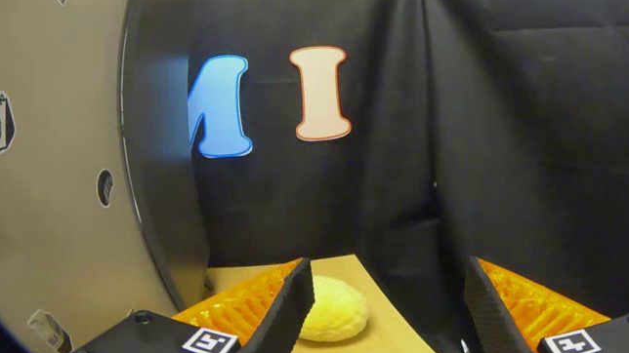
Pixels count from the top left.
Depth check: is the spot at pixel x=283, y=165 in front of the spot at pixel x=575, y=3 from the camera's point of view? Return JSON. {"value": false}
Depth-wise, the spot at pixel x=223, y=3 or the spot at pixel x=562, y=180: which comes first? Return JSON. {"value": "spot at pixel x=562, y=180"}
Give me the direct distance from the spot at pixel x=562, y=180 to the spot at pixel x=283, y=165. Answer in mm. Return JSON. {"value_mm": 768}
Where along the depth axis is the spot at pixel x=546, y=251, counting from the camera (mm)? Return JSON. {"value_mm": 648}
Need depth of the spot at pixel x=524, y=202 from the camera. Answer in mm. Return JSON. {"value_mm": 695}
